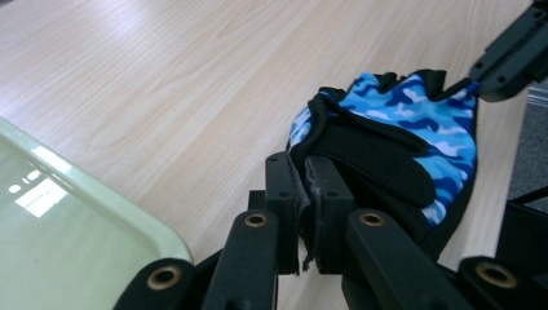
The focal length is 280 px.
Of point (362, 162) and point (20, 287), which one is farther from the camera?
point (20, 287)

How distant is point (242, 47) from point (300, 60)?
0.061m

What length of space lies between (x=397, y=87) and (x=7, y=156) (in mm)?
284

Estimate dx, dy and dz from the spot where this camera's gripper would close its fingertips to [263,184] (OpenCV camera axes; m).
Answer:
(-0.017, 0.011, 0.065)

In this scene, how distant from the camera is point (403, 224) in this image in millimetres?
88

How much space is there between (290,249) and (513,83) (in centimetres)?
13.3

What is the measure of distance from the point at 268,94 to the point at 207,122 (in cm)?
5.2

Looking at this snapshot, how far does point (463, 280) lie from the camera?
0.054 metres

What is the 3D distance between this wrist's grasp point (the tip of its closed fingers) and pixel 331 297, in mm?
70

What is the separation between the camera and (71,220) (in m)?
0.178

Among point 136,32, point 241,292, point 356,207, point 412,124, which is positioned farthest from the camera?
point 136,32

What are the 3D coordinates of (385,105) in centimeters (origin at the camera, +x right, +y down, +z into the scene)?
(5.9, -2.6, 14.7)

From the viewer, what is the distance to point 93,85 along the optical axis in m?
0.258

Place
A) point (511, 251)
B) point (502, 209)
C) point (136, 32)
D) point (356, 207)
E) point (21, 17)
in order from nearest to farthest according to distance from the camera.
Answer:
point (356, 207)
point (502, 209)
point (511, 251)
point (136, 32)
point (21, 17)

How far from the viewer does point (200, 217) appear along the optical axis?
0.559 feet

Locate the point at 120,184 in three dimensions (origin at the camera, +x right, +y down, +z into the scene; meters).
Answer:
(-0.105, 0.020, 0.191)

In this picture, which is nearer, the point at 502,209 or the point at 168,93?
the point at 502,209

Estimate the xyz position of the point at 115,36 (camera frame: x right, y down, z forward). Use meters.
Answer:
(-0.173, -0.129, 0.304)

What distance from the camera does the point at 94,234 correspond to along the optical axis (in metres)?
0.170

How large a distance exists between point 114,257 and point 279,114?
14.1 centimetres

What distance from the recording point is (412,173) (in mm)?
97

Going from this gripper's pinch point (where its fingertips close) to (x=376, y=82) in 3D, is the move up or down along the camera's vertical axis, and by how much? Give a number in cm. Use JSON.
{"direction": "up", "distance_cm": 5.1}

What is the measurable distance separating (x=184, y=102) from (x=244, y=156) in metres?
0.080

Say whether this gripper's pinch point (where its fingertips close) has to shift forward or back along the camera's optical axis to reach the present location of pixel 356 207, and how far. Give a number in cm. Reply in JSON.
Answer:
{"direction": "back", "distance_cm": 3.7}

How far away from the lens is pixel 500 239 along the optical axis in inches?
9.50

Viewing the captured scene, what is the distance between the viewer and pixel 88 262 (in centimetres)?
16.1

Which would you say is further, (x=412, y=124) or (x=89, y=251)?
(x=89, y=251)
